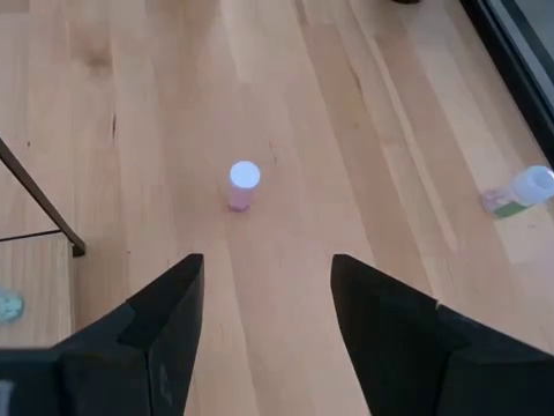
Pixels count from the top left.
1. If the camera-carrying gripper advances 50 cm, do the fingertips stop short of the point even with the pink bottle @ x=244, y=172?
no
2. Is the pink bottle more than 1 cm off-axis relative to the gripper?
yes
